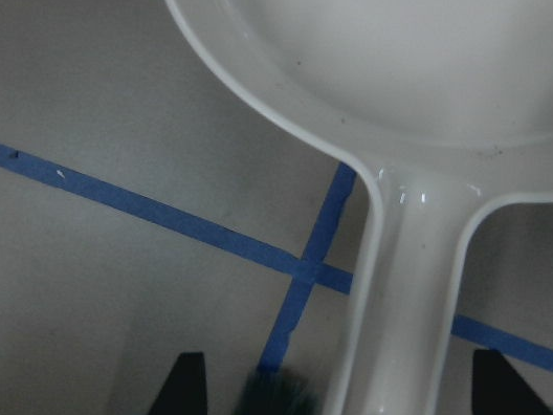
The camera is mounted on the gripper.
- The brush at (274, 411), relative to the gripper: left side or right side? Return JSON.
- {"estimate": "left"}
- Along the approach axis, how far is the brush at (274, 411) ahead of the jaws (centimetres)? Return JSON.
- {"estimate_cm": 5.8}
